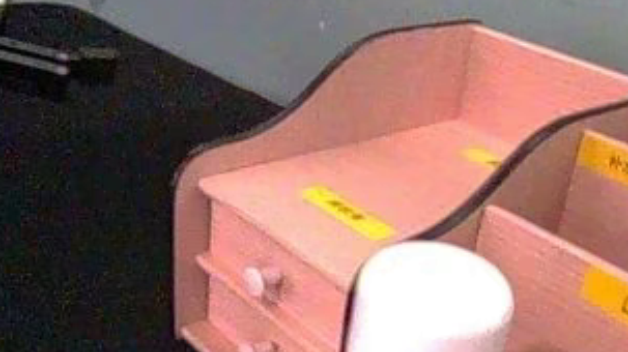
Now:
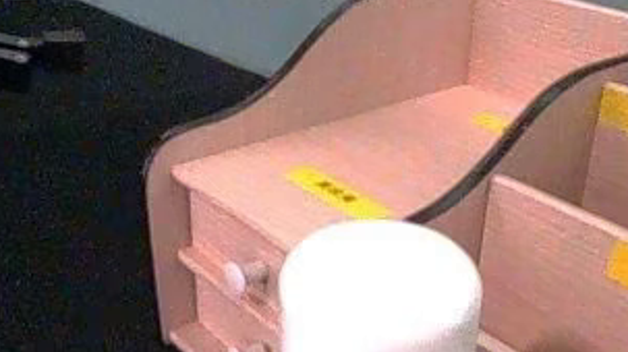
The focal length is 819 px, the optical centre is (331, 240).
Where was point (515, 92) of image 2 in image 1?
[502, 130]
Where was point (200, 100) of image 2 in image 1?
[199, 114]
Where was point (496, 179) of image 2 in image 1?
[489, 208]
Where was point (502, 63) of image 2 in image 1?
[491, 103]
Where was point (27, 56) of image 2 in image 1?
[67, 70]
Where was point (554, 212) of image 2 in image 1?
[538, 239]
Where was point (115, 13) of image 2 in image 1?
[114, 23]
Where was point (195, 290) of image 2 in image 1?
[208, 291]
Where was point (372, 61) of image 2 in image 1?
[377, 94]
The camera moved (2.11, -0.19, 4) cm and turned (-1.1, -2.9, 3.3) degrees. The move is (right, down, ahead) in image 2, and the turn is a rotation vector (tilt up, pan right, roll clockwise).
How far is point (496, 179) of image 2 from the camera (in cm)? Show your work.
In image 1: (489, 208)
Lens distortion: small
Corrected for the turn = (489, 208) rotated by (1.1, 2.9, -3.3) degrees = (530, 181)
Parallax in x = 530 - 496 = 34 px
Pixels from centre = 530 - 331 = 199 px
Depth = (focal length * move right - pixels from centre * move ahead) / parallax = (819 * 2.11 - 199 * 4) / 34 = (1728.09 - 796) / 34 = 932.09 / 34 = 27.4 cm
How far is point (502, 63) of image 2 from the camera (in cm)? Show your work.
In image 1: (491, 103)
Lens distortion: small
Corrected for the turn = (491, 103) rotated by (1.1, 2.9, -3.3) degrees = (526, 75)
Parallax in x = 526 - 502 = 24 px
Pixels from centre = 526 - 331 = 195 px
Depth = (focal length * move right - pixels from centre * move ahead) / parallax = (819 * 2.11 - 195 * 4) / 24 = (1728.09 - 780) / 24 = 948.09 / 24 = 39.5 cm
